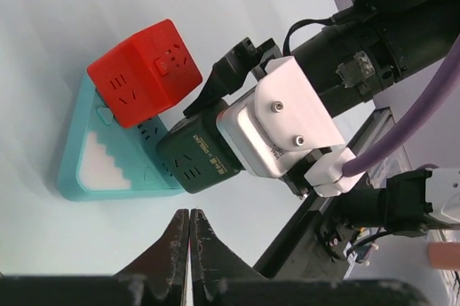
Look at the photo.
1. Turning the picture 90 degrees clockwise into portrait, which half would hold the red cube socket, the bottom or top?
top
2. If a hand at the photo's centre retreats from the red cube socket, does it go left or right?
right
